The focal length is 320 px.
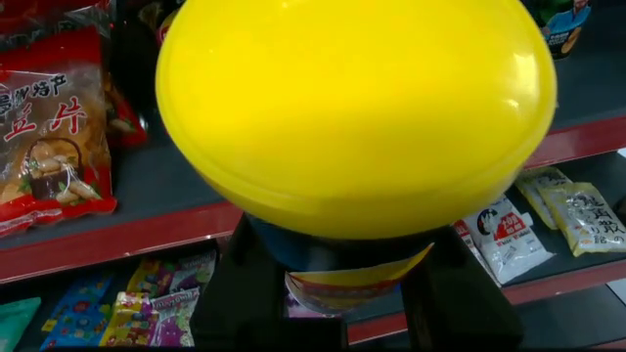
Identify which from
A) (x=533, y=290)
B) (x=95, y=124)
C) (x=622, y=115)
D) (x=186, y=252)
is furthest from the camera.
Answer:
(x=186, y=252)

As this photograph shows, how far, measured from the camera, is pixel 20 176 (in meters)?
0.355

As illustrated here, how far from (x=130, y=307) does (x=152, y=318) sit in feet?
0.223

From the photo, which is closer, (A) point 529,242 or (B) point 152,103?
(B) point 152,103

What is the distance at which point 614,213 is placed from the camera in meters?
0.716

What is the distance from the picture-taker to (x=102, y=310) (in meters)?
0.697

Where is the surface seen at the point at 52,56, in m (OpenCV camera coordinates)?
(-0.345, -0.166, 0.410)

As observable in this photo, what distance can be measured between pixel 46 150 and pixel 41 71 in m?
0.120

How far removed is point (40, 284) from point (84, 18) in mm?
677

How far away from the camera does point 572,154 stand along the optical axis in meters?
0.343

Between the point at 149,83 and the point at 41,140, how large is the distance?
197 millimetres

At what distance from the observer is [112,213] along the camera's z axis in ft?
1.183

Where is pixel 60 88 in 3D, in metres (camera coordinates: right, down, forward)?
(-0.319, -0.118, 0.391)

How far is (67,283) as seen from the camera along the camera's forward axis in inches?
30.25

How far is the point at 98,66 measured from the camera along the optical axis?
16.85 inches

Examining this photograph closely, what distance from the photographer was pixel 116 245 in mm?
354

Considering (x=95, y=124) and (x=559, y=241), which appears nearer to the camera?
(x=95, y=124)

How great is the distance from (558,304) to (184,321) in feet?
3.446

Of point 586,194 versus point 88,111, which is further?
point 586,194

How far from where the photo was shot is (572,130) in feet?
1.096

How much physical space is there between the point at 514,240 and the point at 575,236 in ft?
0.441

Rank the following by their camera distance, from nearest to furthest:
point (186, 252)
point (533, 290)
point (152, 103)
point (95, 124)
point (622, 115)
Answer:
point (622, 115), point (95, 124), point (152, 103), point (533, 290), point (186, 252)

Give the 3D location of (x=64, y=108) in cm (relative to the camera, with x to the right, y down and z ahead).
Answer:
(-30.6, -9.1, 38.1)
